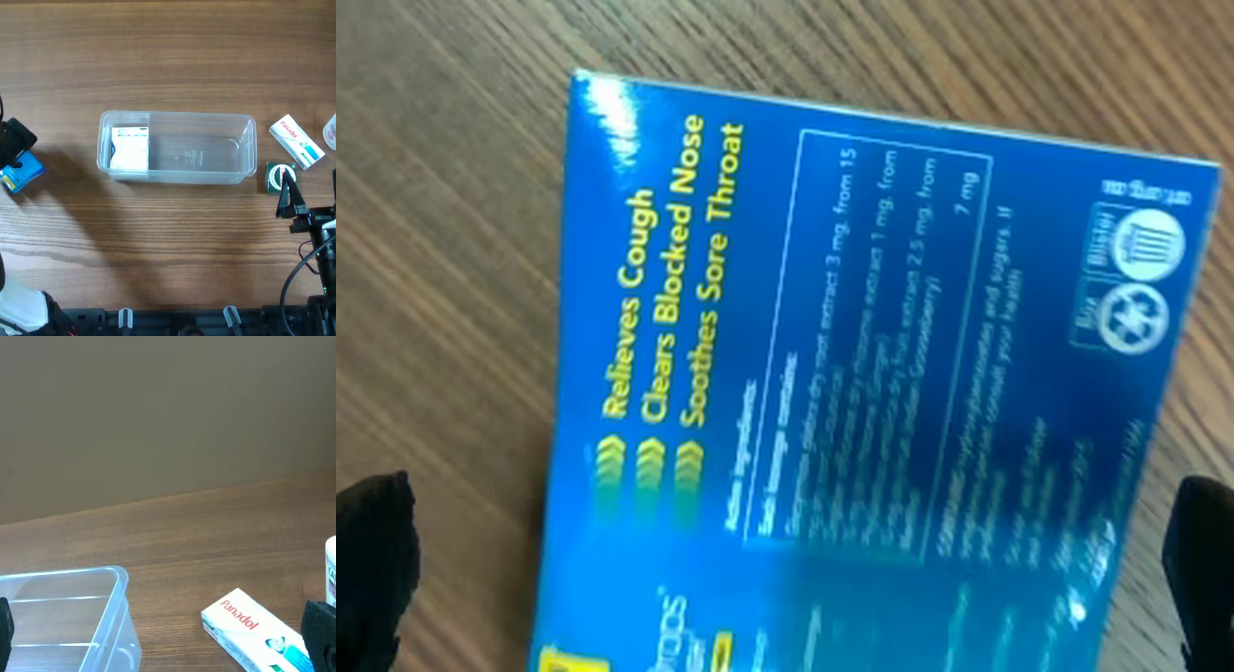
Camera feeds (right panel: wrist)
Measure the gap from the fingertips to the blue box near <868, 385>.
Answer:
0.019 m
